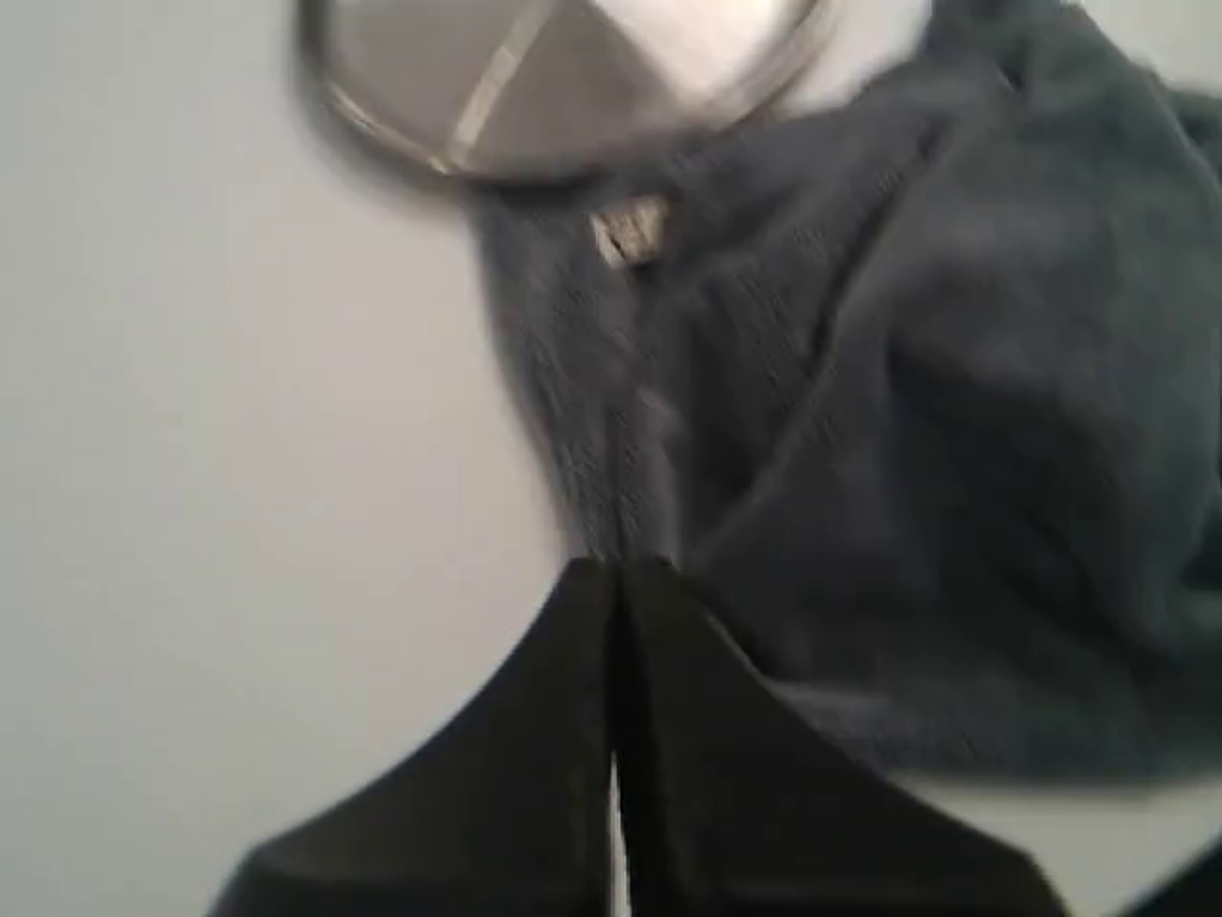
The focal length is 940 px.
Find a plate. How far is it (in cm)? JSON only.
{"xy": [552, 79], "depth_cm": 43.0}
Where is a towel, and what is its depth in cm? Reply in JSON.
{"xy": [900, 383], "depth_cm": 29.3}
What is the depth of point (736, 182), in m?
0.367
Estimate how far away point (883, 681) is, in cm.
31.2
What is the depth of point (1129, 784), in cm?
29.8
